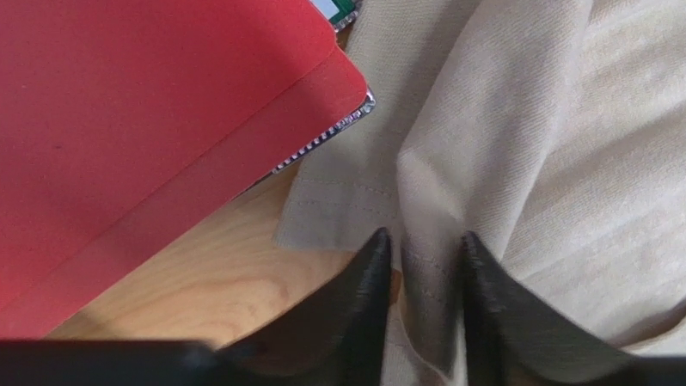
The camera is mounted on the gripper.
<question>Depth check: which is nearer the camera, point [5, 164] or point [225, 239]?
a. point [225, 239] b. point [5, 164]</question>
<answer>b. point [5, 164]</answer>
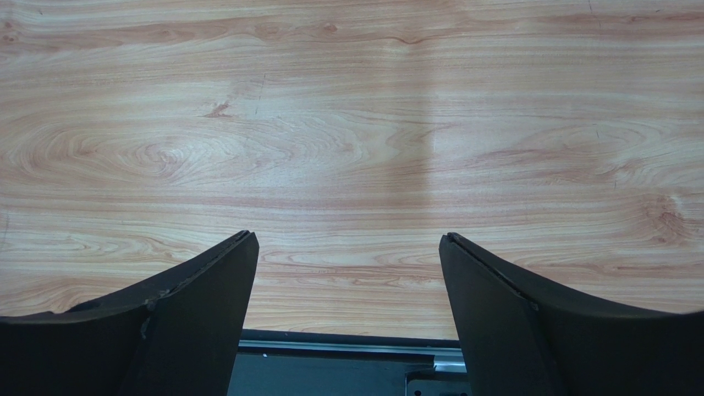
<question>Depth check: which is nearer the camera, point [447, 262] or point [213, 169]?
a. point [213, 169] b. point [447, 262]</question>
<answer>b. point [447, 262]</answer>
